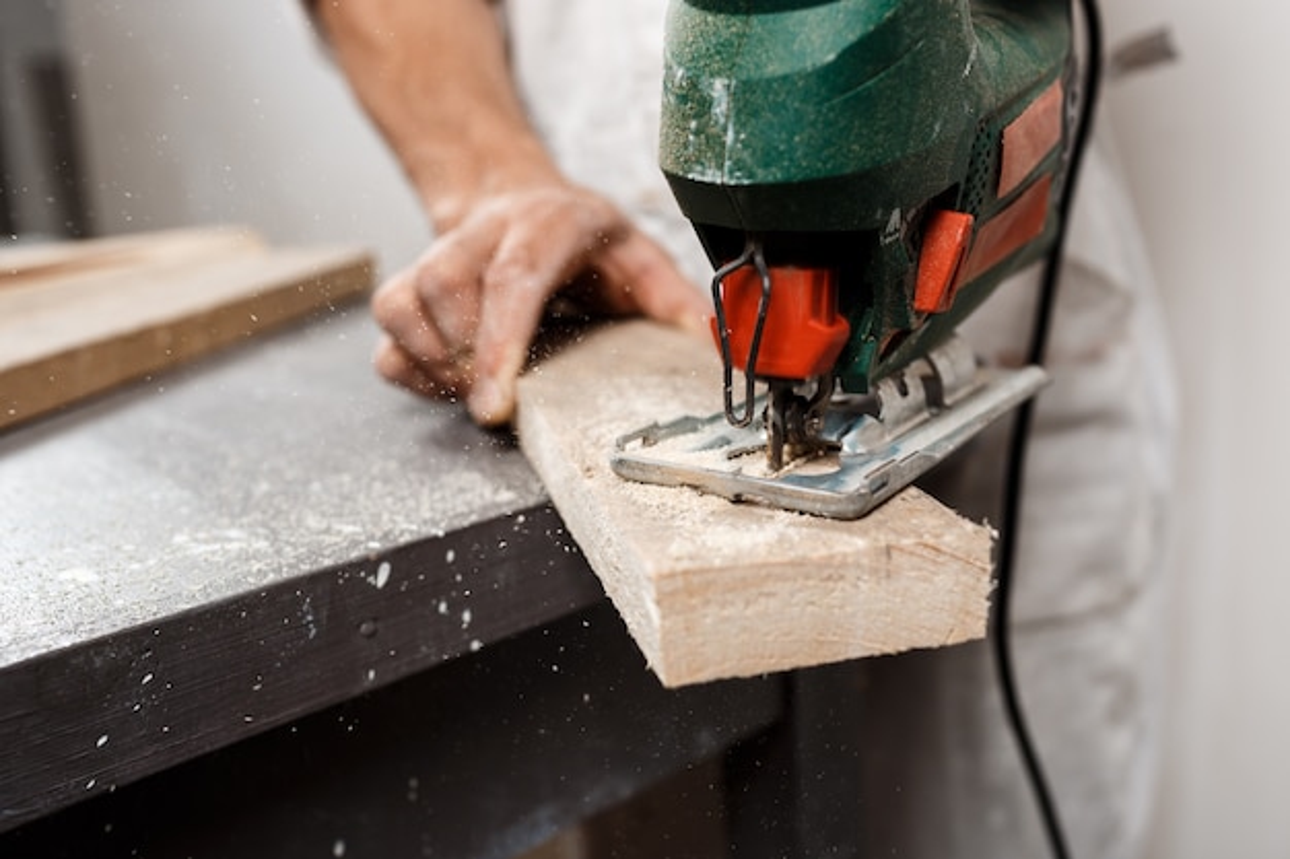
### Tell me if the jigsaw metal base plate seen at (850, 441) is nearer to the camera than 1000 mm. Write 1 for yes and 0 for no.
1

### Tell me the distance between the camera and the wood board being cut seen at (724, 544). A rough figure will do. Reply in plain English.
About 474 mm from the camera.

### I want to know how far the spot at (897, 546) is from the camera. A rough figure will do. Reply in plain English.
It's 474 mm away.

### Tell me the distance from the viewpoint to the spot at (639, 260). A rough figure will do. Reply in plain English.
Close to 699 mm.

